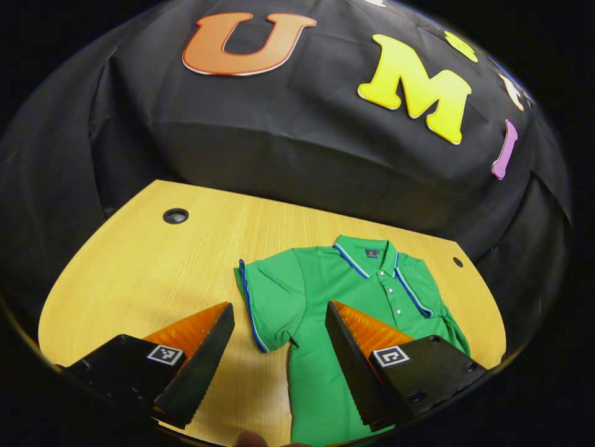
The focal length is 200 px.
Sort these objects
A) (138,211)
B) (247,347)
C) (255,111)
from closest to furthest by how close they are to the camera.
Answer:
(247,347)
(138,211)
(255,111)

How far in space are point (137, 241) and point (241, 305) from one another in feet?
0.689

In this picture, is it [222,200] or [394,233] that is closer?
[222,200]

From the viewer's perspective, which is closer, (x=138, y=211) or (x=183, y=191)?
(x=138, y=211)

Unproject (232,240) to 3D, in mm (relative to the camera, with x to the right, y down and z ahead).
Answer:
(-112, 33, 327)

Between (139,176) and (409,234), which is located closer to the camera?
(139,176)

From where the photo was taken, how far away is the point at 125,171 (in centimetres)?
36.7

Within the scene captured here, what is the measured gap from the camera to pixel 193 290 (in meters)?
0.217

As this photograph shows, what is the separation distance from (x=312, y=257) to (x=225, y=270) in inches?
6.00

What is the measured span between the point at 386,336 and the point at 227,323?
0.354 feet

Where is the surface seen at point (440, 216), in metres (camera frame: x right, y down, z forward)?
(0.473, -0.030, 0.529)

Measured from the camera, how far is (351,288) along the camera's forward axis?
0.300 meters

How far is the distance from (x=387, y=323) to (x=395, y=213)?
15.06 inches

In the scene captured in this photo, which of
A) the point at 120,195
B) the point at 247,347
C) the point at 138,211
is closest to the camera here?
the point at 247,347

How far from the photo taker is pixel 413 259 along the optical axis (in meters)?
0.425

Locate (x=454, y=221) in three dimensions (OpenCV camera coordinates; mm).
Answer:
(573, -11, 555)

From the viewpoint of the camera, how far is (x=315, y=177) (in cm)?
45.3

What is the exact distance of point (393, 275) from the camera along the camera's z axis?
35.9 cm

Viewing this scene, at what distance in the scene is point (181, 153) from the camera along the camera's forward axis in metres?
0.381

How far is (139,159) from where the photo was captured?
0.364 m

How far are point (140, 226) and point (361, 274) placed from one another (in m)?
0.416

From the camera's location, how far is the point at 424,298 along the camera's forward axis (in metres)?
0.313

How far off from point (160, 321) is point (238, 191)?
1.227ft
